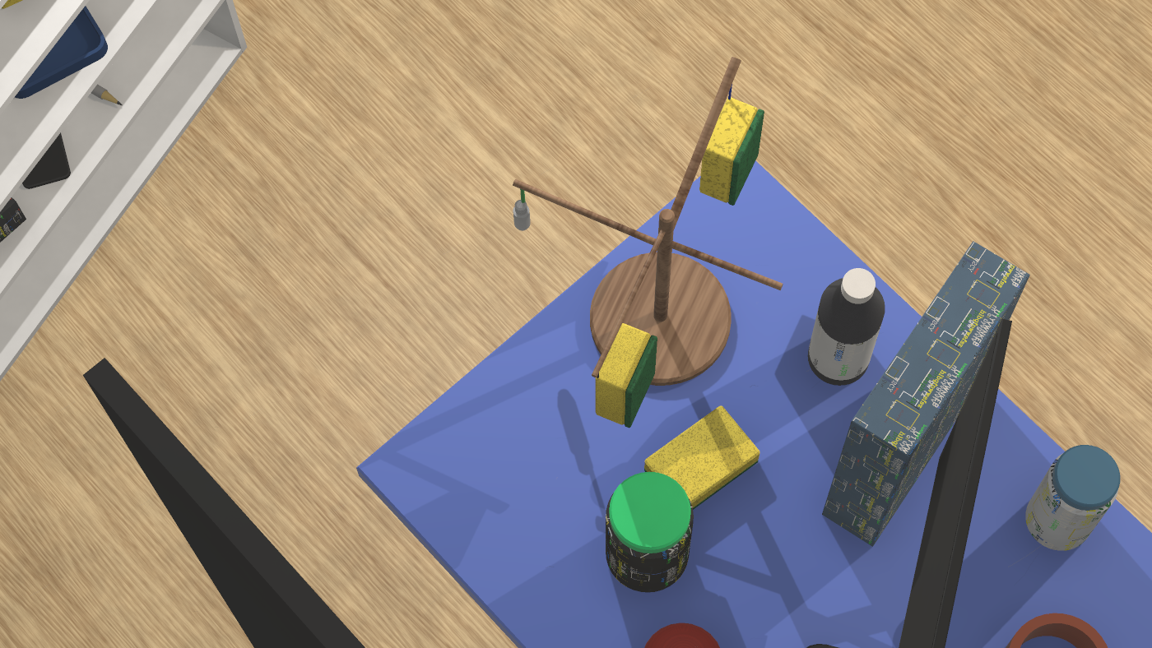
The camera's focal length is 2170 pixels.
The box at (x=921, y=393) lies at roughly 1.84 m from the camera.
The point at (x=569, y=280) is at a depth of 3.17 m.
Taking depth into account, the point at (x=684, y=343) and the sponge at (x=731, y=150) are 0.23 m apart.
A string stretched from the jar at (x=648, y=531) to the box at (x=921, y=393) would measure 0.28 m.
